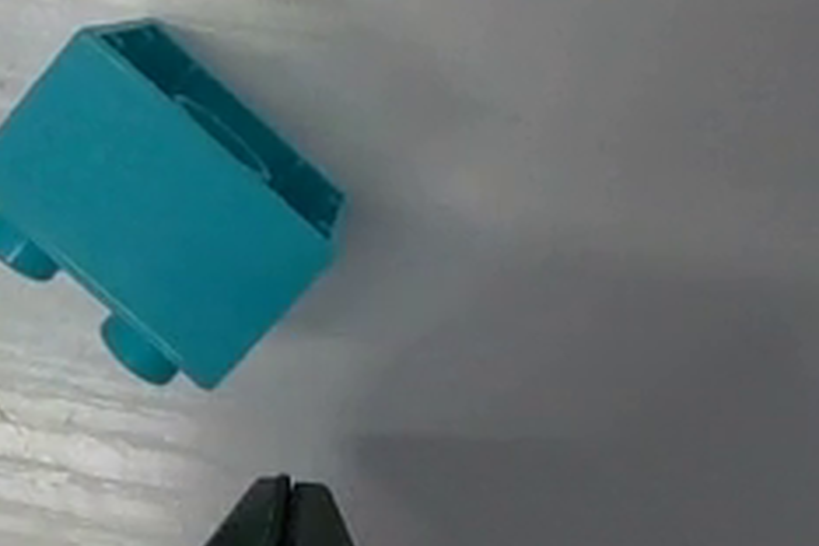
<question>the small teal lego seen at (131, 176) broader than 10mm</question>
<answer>yes</answer>
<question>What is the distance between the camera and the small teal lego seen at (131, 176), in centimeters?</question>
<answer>13.0cm</answer>
